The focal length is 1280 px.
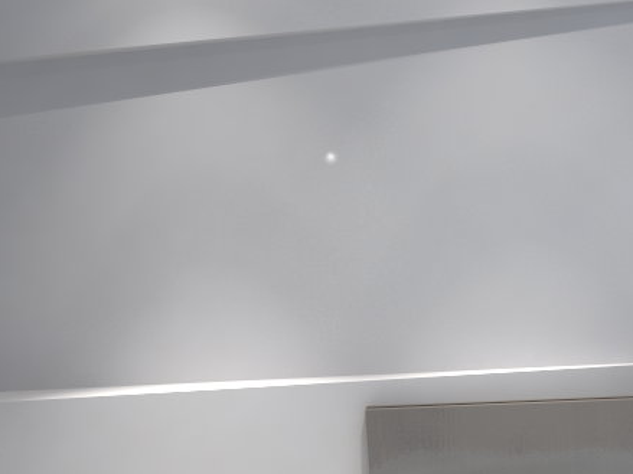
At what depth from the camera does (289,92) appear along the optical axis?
4.12m

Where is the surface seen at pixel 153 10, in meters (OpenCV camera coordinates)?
(-0.52, -0.72, 4.06)

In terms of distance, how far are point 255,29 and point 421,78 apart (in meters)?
0.54

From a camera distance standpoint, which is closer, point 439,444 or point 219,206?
point 439,444

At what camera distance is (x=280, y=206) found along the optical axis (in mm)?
4126

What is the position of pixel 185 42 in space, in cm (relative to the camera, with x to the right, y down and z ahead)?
(-42, -62, 407)

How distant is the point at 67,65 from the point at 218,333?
1018 mm

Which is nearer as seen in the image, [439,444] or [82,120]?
[439,444]

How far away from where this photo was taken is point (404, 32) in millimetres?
4088

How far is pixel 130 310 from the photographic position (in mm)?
4168

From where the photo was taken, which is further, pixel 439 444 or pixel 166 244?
pixel 166 244

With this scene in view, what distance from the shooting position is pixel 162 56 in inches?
163

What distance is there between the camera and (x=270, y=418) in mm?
3970

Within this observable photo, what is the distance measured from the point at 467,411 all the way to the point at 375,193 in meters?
0.74

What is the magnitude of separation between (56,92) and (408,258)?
127cm

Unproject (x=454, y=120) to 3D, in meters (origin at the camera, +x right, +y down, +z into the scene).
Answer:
(0.43, -0.37, 4.08)

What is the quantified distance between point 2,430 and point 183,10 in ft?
4.76

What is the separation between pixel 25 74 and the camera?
4.18 meters

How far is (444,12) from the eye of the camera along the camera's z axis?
4.02m

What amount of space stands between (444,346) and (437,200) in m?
0.46

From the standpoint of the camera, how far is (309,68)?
411 centimetres
